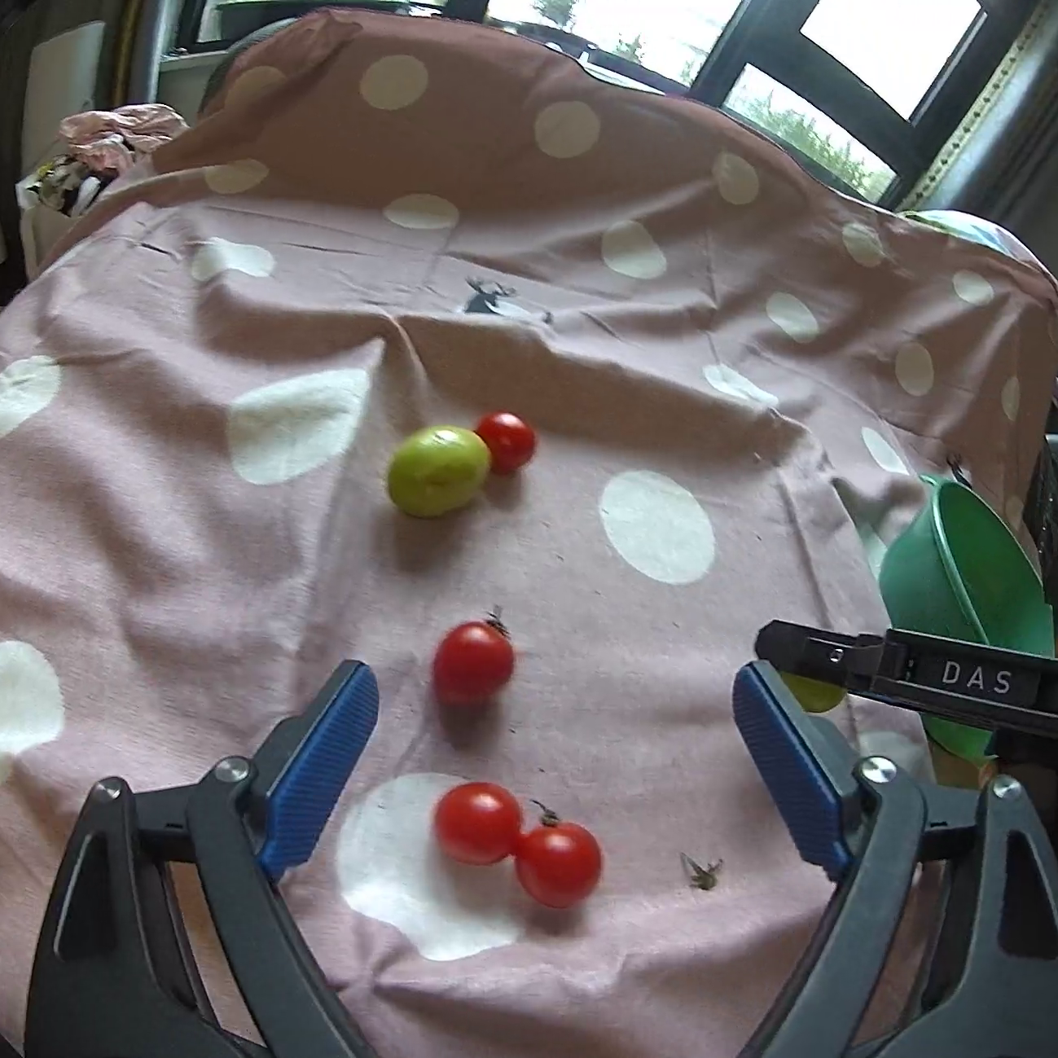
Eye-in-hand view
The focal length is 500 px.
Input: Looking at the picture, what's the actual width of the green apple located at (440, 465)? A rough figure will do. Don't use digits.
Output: forty millimetres
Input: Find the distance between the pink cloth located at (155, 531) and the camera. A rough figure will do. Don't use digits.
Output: one hundred forty-six millimetres
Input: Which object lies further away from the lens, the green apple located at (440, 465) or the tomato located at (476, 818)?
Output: the green apple
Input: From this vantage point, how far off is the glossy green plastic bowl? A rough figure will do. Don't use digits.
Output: two hundred five millimetres
